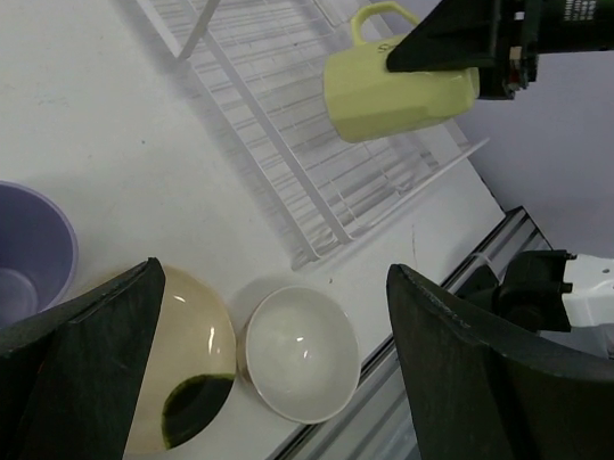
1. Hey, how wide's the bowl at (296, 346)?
4.6 in.
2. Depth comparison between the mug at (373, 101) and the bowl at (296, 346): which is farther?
The bowl.
